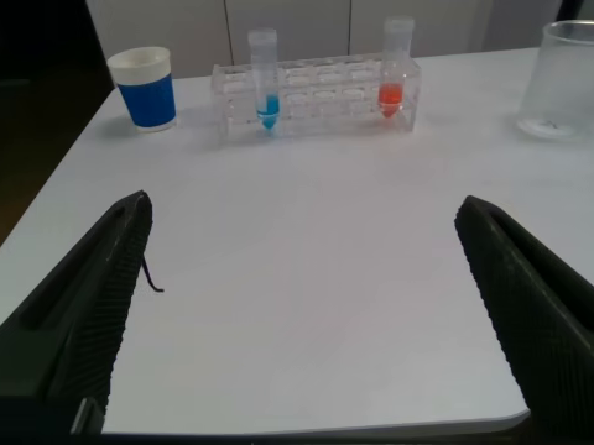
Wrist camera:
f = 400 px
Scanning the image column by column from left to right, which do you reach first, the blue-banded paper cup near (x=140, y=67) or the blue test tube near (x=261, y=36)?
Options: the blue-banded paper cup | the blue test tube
the blue-banded paper cup
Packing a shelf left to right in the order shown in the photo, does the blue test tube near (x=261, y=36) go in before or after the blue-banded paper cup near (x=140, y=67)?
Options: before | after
after
